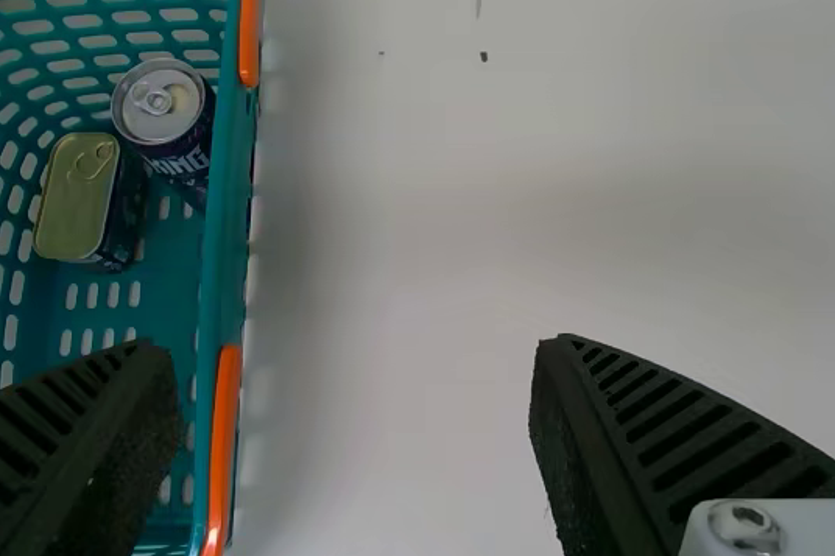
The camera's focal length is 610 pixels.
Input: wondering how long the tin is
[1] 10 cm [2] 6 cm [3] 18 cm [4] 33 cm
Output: 1
